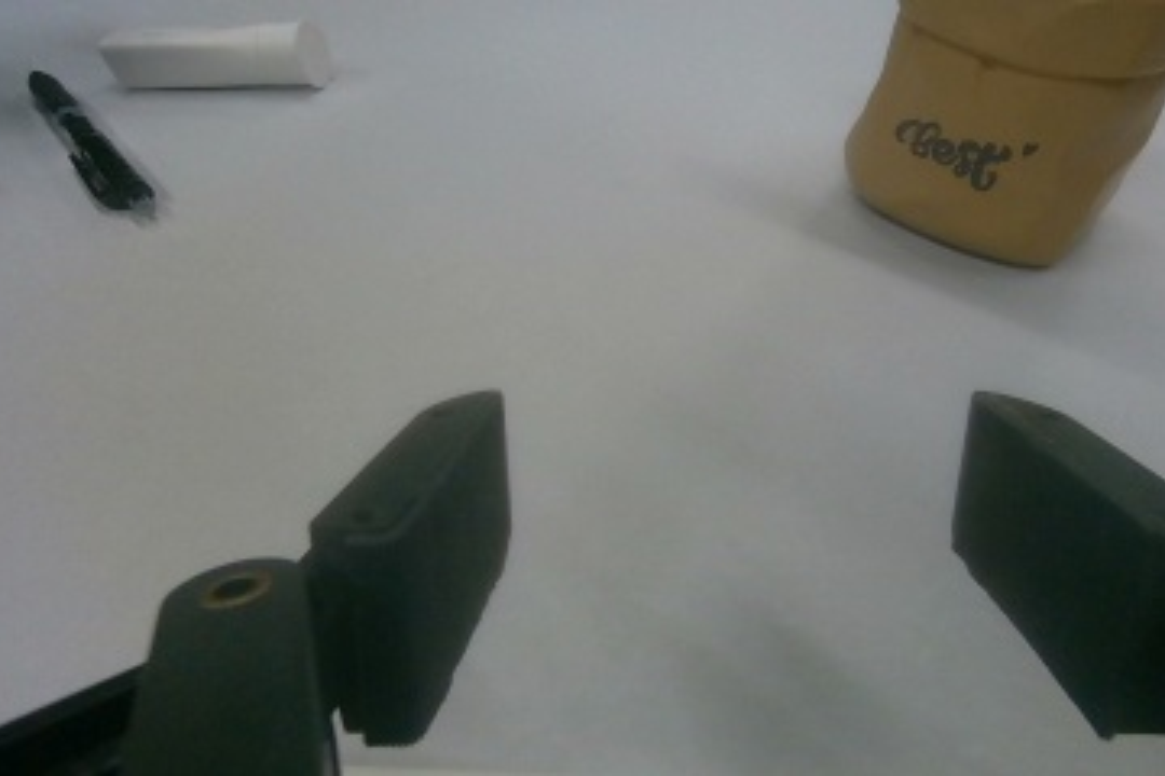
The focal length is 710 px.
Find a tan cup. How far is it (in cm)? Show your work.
Position in the image: (1008, 147)
Opposite edges: (886, 47), (1140, 145)
Size in pixels = sqrt((1140 - 886)^2 + (145 - 47)^2) = 272 px
Real size ≈ 7.3 cm
Distance = focal length * real size / size in pixels = 710 * 7.3 / 272 = 19.1 cm
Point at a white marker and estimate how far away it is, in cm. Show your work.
Position in the image: (215, 56)
Opposite edges: (105, 62), (328, 53)
Size in pixels = sqrt((328 - 105)^2 + (62 - 53)^2) = 223 px
Real size ≈ 9.2 cm
Distance = focal length * real size / size in pixels = 710 * 9.2 / 223 = 29.3 cm
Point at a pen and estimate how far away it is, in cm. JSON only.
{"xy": [88, 153], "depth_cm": 25.0}
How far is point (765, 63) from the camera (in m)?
0.320
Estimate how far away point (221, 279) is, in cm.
21.4
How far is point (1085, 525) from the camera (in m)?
0.074
